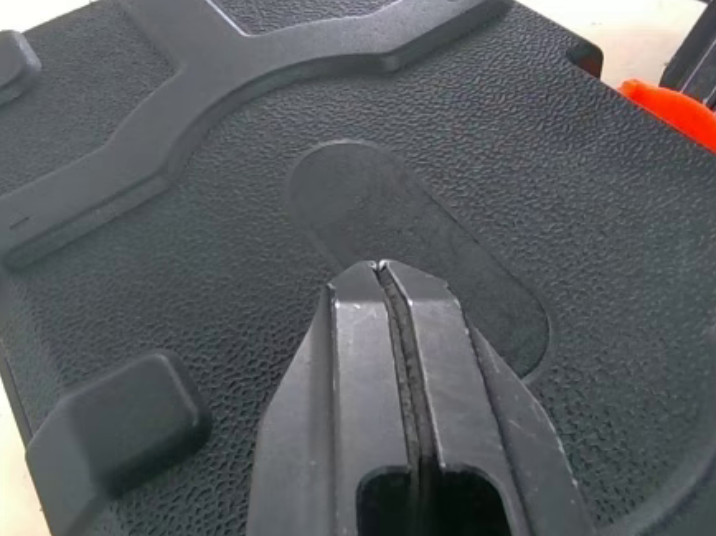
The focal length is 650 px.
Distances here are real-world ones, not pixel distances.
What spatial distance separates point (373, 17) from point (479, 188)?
55 millimetres

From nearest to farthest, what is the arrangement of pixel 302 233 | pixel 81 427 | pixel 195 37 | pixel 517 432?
1. pixel 517 432
2. pixel 81 427
3. pixel 302 233
4. pixel 195 37

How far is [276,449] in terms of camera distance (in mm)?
62

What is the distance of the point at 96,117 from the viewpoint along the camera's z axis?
14.5cm

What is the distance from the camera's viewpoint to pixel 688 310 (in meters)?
0.112

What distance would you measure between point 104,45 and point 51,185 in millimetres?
49

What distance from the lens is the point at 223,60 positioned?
0.490 feet

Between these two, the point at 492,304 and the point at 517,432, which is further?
the point at 492,304

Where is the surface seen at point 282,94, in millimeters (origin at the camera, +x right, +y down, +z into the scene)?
(-17, -39, 146)

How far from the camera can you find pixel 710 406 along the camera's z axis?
0.102 metres

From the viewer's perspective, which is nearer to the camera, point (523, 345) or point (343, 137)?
point (523, 345)

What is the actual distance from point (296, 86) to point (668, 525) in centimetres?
11.0

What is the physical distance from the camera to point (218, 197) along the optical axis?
0.130 metres

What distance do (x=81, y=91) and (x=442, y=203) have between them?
0.298 feet

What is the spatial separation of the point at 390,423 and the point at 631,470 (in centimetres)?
5.4

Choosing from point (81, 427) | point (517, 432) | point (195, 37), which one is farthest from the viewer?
point (195, 37)

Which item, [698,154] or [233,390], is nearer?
[233,390]

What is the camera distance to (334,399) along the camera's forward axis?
6.6 centimetres

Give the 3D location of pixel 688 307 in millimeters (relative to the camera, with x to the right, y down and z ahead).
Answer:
(56, 7, 113)

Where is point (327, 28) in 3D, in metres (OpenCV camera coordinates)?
(-0.007, -0.057, 0.153)

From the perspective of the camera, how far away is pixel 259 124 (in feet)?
0.462

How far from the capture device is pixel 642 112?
0.140 meters

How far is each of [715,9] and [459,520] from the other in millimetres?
150
